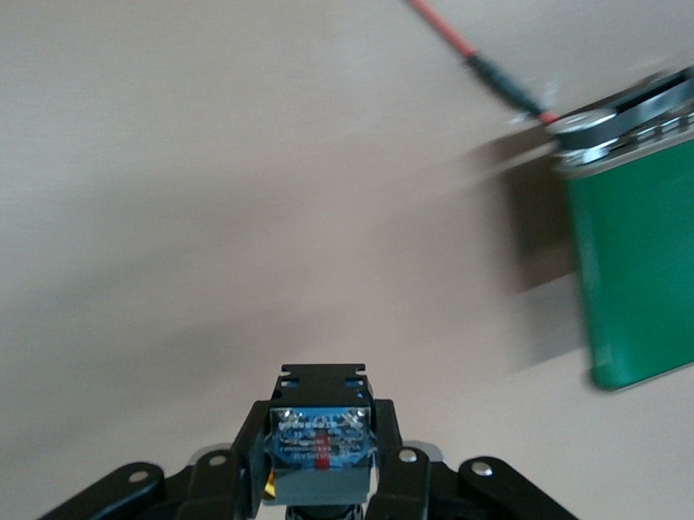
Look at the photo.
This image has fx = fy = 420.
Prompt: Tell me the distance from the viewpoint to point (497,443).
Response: The camera is 14.7 in from point (497,443).

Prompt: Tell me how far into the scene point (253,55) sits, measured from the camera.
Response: It's roughly 9.2 in from the lens.

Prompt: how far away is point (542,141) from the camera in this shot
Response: Approximately 10.9 in.

